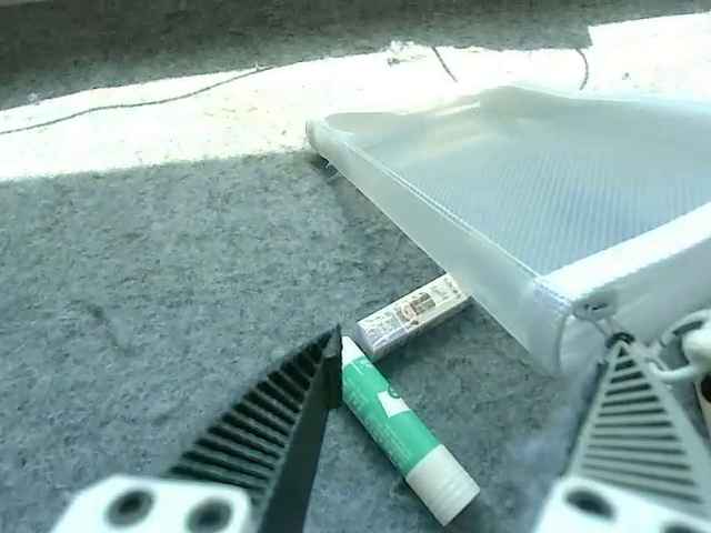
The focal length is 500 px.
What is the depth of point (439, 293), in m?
0.229
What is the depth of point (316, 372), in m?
0.115
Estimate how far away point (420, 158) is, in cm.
26.9
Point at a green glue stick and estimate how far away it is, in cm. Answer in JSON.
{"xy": [400, 426], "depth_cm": 19.5}
